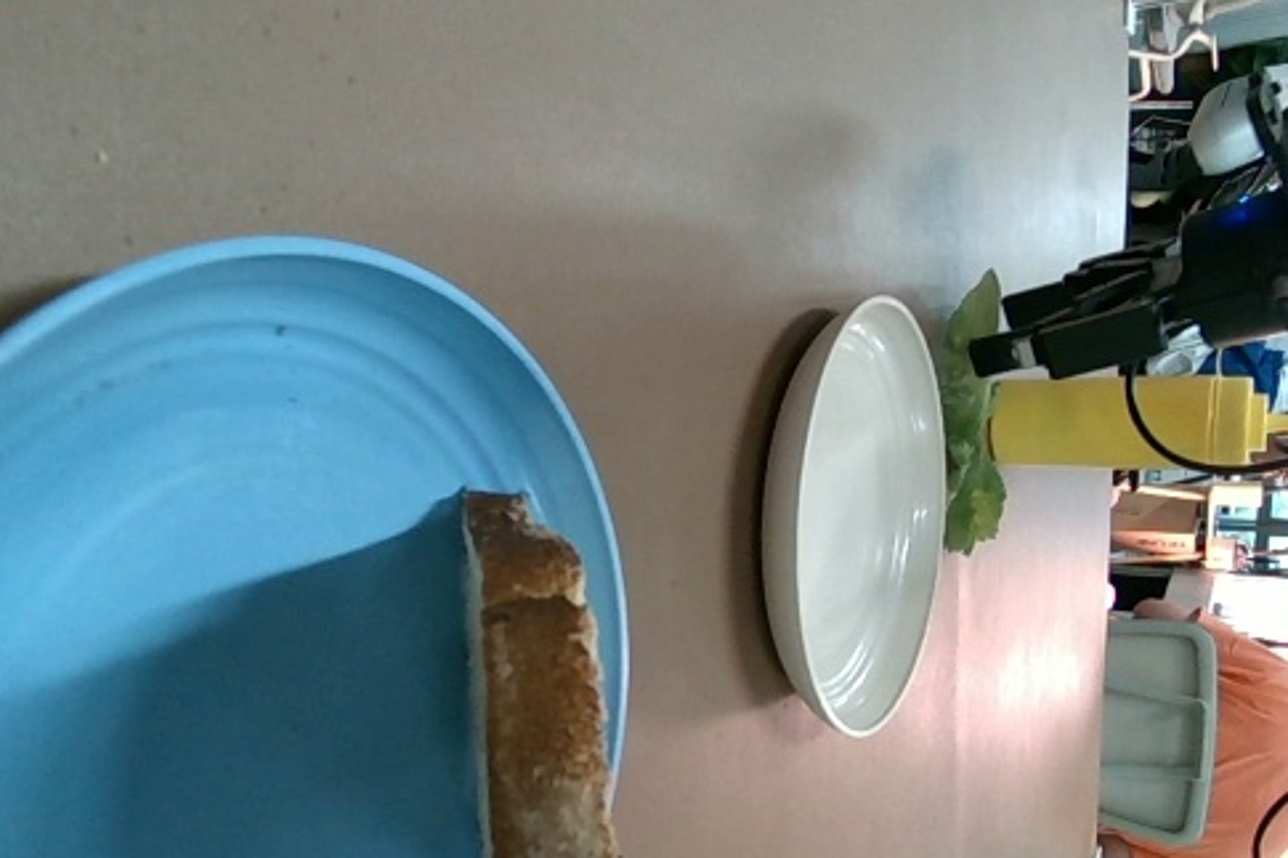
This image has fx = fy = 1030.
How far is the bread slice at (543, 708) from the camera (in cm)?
15.1
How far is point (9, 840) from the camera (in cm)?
15.8
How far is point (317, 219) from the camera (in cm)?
22.1
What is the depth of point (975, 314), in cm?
62.6
